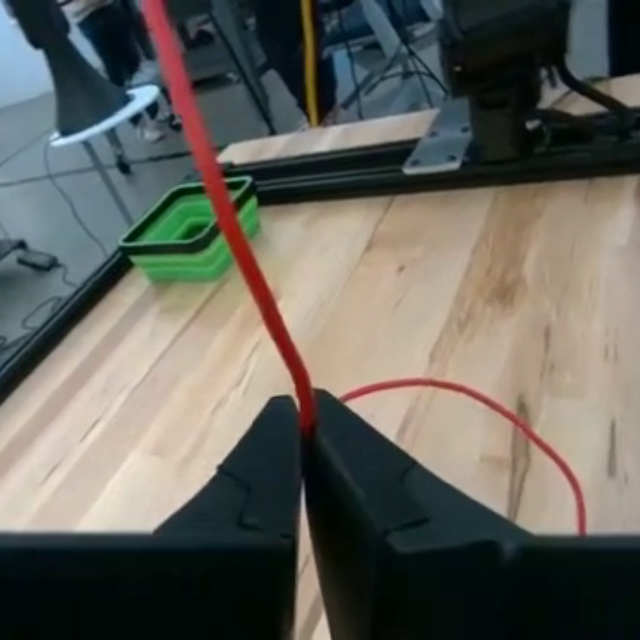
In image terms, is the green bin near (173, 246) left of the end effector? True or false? True.
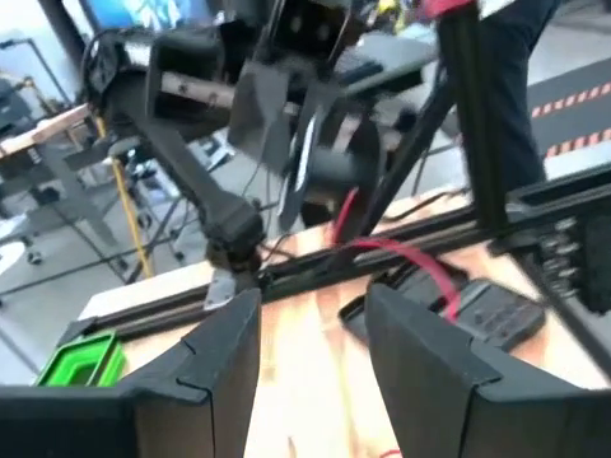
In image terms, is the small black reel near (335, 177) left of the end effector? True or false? False.
